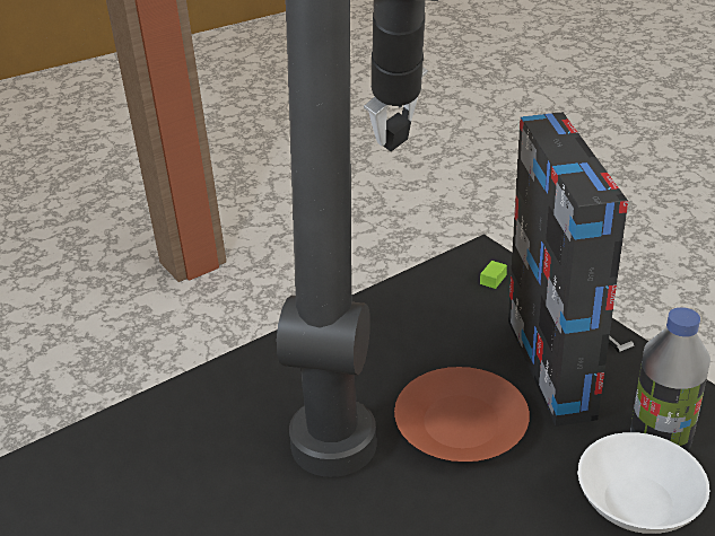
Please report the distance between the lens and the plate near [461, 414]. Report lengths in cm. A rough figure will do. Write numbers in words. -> one hundred seven centimetres
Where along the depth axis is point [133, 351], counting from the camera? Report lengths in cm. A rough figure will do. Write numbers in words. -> two hundred sixty centimetres
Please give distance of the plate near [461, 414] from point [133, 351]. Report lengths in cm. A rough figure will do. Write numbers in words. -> one hundred sixty-nine centimetres
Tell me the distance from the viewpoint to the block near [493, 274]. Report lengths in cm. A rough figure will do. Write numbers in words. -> one hundred twenty-six centimetres
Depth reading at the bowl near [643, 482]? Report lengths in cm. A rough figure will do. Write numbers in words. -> ninety-eight centimetres
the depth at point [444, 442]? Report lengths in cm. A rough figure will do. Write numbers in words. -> one hundred four centimetres
